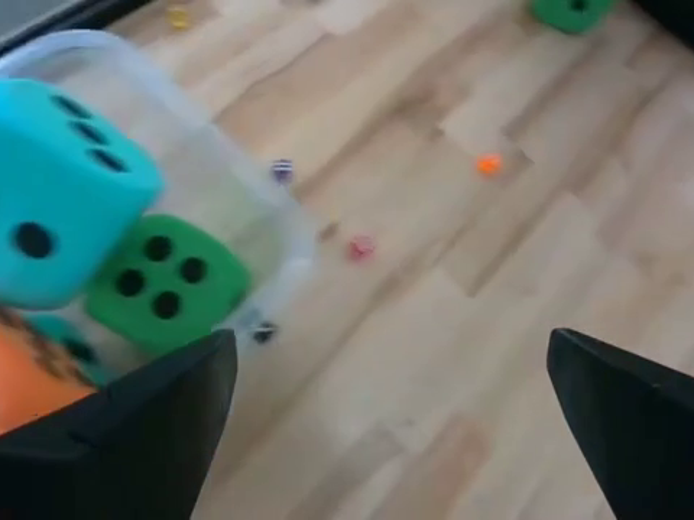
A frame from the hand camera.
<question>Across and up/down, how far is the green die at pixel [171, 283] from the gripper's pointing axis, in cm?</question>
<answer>Aligning the claw with the green die at pixel [171, 283] in the gripper's frame takes 11.9 cm to the left and 5.0 cm down.</answer>
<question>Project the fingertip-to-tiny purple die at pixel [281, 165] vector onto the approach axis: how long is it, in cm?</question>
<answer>30.3 cm in the pointing direction.</answer>
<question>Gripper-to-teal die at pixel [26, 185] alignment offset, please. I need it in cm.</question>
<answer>14.1 cm to the left and 2.2 cm up, then it's aligned.</answer>
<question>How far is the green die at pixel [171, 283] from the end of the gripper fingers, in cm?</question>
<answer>Close to 20.5 cm.</answer>
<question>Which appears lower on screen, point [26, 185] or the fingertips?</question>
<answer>The fingertips are lower in the photo.</answer>
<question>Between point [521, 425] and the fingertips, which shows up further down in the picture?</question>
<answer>Point [521, 425] is further down in the picture.</answer>
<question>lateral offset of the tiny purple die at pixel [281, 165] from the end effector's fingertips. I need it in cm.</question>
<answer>It's 7.3 cm to the left.</answer>
